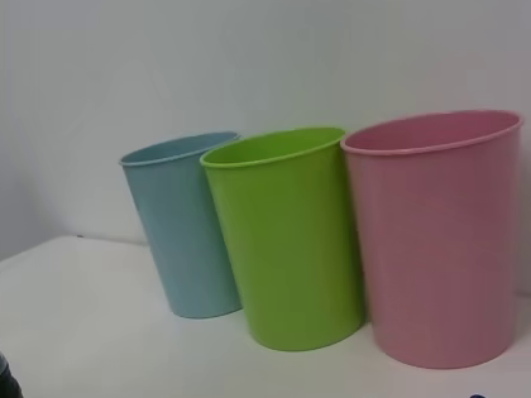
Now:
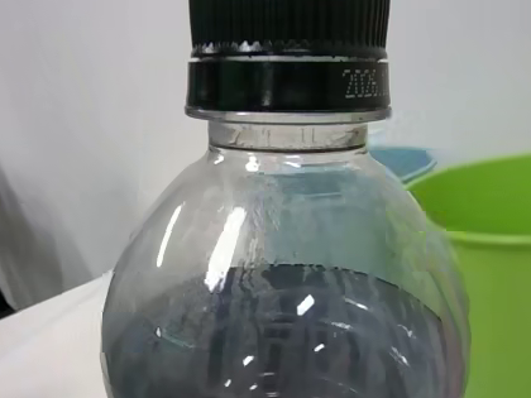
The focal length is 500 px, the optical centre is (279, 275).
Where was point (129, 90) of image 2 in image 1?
[29, 96]
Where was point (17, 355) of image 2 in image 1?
out of view
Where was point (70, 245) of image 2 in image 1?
out of view
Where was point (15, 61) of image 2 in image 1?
out of view
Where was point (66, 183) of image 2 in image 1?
out of view
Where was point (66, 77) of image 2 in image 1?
out of view
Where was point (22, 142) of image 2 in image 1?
out of view
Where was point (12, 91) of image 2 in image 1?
out of view
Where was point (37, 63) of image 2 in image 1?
out of view
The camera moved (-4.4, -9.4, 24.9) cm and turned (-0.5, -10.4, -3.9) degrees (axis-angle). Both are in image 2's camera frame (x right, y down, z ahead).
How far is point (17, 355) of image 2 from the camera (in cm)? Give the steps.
Same point in image 1: out of view, so can't triangulate
Depth by eye ≈ 72.2 cm
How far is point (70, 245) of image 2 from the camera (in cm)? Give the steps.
Same point in image 1: out of view, so can't triangulate
Depth by eye ≈ 150.2 cm
